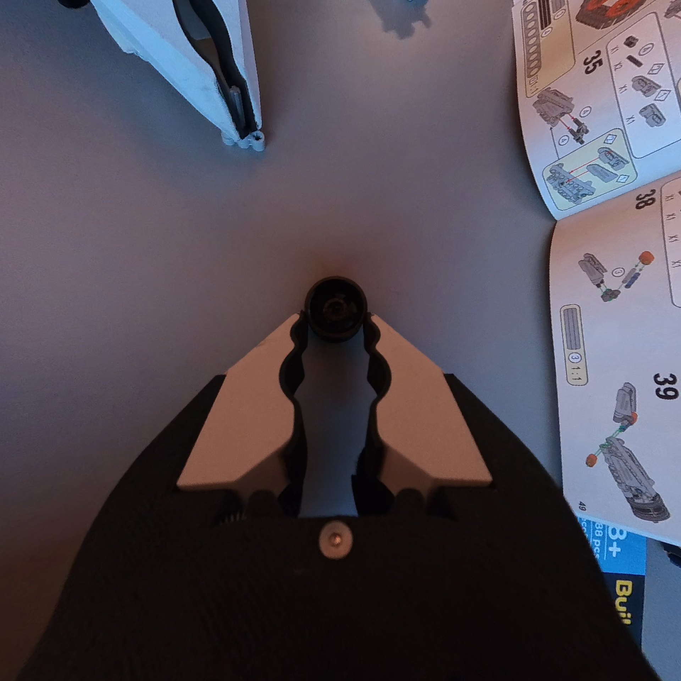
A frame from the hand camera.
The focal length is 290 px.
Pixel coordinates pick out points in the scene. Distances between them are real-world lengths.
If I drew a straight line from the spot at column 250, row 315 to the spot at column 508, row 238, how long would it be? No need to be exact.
They're about 17 cm apart.
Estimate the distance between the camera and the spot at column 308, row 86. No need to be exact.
Roughly 17 cm from the viewpoint.
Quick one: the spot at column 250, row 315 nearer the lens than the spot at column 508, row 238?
Yes
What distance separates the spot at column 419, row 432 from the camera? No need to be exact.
The depth is 7 cm.
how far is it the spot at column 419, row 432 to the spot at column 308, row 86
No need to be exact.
Around 21 cm, point to point.
